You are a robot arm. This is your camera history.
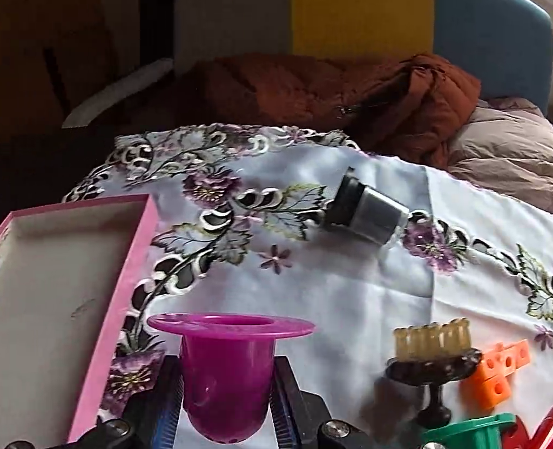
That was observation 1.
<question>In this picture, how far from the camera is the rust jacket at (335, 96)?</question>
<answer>approximately 24.1 inches</answer>
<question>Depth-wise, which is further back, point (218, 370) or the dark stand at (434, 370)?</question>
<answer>the dark stand at (434, 370)</answer>
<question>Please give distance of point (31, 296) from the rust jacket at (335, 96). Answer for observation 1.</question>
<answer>approximately 23.5 inches</answer>
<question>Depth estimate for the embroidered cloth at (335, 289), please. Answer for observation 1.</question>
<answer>approximately 9.9 inches</answer>
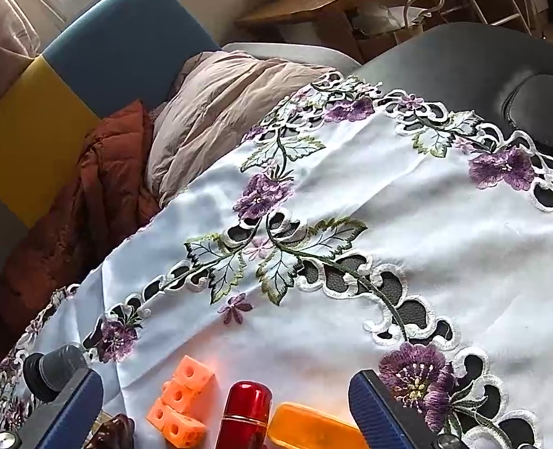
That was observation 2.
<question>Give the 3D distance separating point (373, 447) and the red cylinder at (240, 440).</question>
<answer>approximately 3.7 inches</answer>
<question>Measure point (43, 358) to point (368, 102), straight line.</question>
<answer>approximately 17.9 inches</answer>
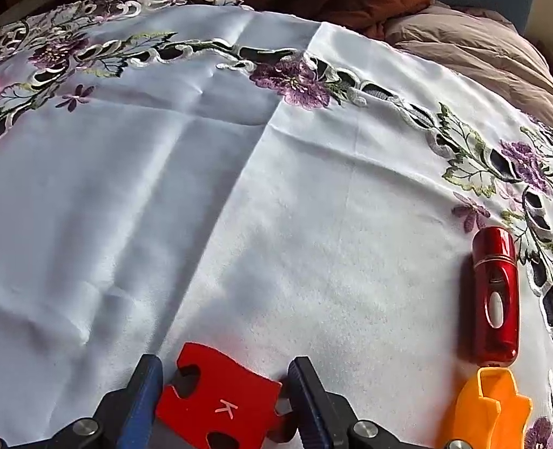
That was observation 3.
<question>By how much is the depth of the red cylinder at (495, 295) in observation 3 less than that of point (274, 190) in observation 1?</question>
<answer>8.2 inches</answer>
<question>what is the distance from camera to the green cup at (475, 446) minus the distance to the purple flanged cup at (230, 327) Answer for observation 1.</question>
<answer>approximately 1.4 inches</answer>
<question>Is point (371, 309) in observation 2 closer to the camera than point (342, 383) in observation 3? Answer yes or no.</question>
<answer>no</answer>
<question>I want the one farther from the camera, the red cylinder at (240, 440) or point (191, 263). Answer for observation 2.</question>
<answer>point (191, 263)</answer>
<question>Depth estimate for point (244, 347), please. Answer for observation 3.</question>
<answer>approximately 4.7 inches</answer>
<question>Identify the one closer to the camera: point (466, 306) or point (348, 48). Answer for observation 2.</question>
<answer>point (466, 306)</answer>
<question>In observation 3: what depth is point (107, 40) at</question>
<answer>approximately 9.9 inches</answer>
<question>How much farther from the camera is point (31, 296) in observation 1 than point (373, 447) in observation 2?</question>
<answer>5.9 inches</answer>
